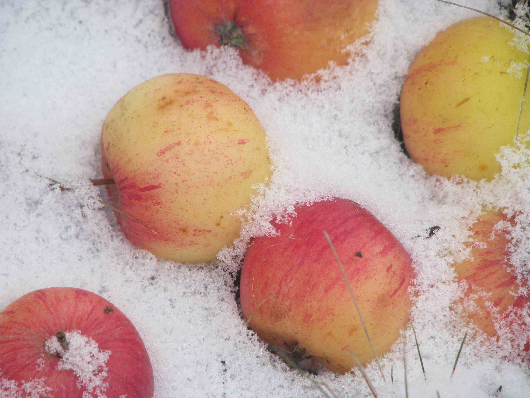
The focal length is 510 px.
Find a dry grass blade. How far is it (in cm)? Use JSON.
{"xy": [354, 300], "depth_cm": 17.8}
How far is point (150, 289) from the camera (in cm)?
21.7
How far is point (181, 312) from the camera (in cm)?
21.4
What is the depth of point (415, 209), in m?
0.229
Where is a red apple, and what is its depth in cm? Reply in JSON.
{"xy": [325, 287], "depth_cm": 18.3}
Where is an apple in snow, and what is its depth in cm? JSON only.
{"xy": [182, 164], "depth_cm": 19.1}
